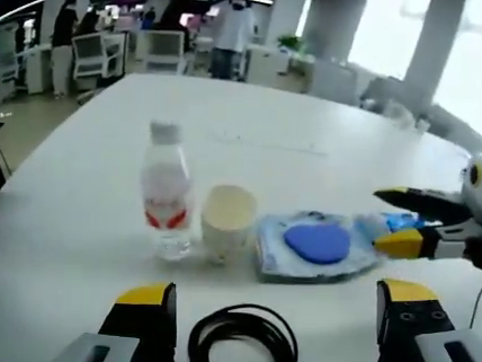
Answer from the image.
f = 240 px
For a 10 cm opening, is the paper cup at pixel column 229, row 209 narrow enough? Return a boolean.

true

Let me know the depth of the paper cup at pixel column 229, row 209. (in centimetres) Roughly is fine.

27 cm

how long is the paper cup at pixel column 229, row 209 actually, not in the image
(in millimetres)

97 mm

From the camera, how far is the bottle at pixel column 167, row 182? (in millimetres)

207 mm

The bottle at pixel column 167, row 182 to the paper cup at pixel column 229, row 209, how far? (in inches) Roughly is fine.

3 in

